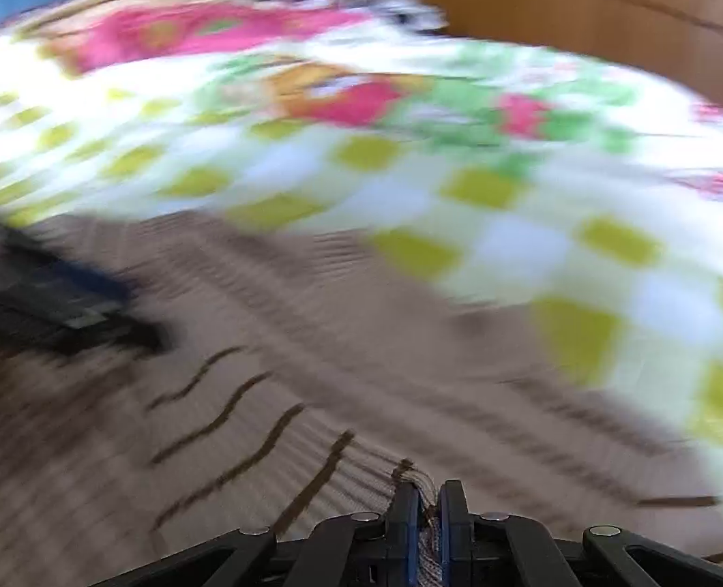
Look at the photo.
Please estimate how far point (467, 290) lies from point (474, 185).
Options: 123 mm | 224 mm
123 mm
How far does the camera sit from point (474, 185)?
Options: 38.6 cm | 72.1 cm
38.6 cm
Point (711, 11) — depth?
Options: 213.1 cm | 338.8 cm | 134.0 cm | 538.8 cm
134.0 cm
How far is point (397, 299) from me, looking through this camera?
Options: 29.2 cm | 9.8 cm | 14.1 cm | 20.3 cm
29.2 cm
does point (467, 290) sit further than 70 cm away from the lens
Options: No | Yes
No
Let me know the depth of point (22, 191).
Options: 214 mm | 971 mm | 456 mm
456 mm
